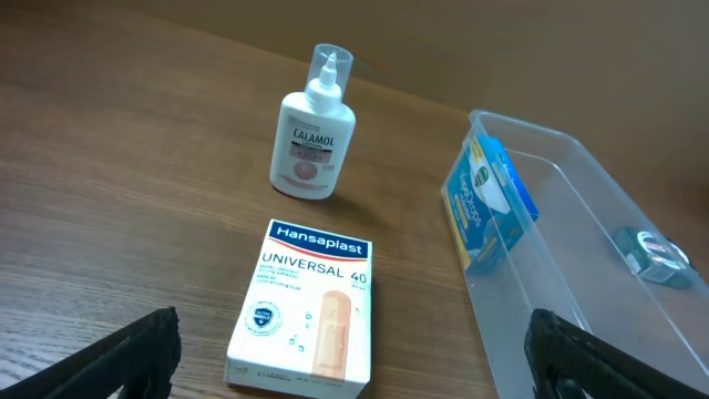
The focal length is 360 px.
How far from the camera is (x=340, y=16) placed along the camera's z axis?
54.1 centimetres

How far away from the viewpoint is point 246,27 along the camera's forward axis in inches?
22.08

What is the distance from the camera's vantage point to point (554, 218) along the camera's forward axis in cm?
39.1

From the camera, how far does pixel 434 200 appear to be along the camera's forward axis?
1.341 feet

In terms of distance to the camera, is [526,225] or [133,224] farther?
[133,224]

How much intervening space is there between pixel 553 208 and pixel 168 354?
406 mm

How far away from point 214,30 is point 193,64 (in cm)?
12.2

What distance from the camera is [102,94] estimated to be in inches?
15.01

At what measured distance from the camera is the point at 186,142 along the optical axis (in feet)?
1.190

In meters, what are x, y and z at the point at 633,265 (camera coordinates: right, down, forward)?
(0.234, 0.055, 0.300)

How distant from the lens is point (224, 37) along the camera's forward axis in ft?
1.869

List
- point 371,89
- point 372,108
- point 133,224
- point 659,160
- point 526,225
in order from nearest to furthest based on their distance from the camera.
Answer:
1. point 526,225
2. point 133,224
3. point 372,108
4. point 371,89
5. point 659,160

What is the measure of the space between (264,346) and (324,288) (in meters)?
0.053

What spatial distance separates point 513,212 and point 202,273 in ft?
0.796

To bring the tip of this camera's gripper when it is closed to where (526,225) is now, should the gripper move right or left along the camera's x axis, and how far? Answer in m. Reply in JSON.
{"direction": "right", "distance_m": 0.124}

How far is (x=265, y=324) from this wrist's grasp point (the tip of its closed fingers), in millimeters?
131

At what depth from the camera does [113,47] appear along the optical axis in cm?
45.6

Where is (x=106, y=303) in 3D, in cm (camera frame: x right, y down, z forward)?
(-16.0, 6.6, 22.9)

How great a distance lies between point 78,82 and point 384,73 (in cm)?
41.3

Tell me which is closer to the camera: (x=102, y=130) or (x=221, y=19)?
(x=102, y=130)

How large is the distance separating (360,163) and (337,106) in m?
0.137

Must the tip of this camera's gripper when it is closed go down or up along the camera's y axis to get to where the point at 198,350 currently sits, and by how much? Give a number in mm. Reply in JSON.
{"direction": "down", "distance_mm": 61}

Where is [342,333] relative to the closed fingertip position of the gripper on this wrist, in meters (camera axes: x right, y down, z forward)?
(-0.006, 0.047, 0.123)

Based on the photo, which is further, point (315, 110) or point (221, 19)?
point (221, 19)

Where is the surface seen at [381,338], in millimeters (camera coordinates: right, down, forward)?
(20, 102, 265)

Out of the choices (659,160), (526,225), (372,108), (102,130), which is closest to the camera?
(526,225)

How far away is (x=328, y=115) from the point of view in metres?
0.286
